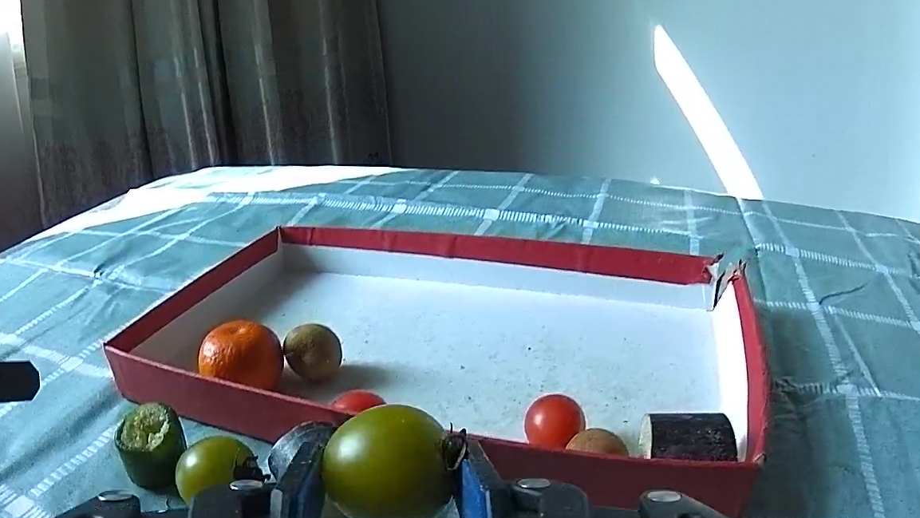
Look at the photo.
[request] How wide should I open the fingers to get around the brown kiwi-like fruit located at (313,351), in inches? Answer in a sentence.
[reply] Width-wise, the brown kiwi-like fruit located at (313,351) comes in at 1.2 inches.
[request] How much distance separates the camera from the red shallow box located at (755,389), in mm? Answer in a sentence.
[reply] Along the camera's viewing axis, the red shallow box located at (755,389) is 226 millimeters out.
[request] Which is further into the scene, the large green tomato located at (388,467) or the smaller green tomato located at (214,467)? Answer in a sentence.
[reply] Of the large green tomato located at (388,467) and the smaller green tomato located at (214,467), the one sitting further away is the smaller green tomato.
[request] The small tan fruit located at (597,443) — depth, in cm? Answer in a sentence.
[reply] Relative to the camera, the small tan fruit located at (597,443) sits at a depth of 21.6 centimeters.
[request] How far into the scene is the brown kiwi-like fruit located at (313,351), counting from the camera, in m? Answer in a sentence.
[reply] The distance between the lens and the brown kiwi-like fruit located at (313,351) is 0.299 meters.
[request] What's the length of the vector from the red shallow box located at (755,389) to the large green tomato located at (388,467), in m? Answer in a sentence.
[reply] As the crow flies, the red shallow box located at (755,389) to the large green tomato located at (388,467) is 0.195 meters.
